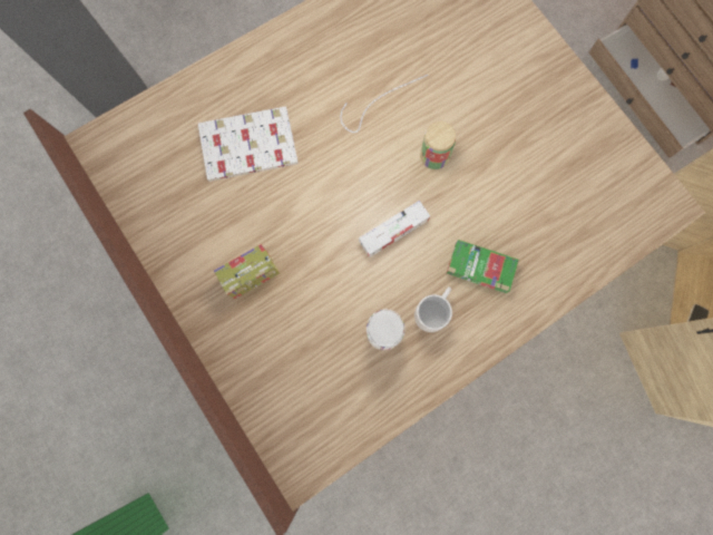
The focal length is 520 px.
Q: How far does pixel x=308, y=351 lie from the point of view of this shot? Measure in metres.
A: 1.28
Q: How much distance lies between the book @ x=247, y=144 and pixel x=224, y=135, point to point? Measure in metres.
A: 0.07
Q: Depth comparison between the book @ x=247, y=144 and the jar @ x=384, y=329: which is farther?
A: book
Q: closer one? the box @ x=393, y=229 / pixel x=459, y=417
A: box @ x=393, y=229
Q: distance from camera to the mug @ x=433, y=312? Measure in metres.
A: 1.28
Q: Let me know how far beyond pixel x=364, y=244 pixel x=195, y=41 sits along the viewing direction. Measure in metres.
A: 1.13
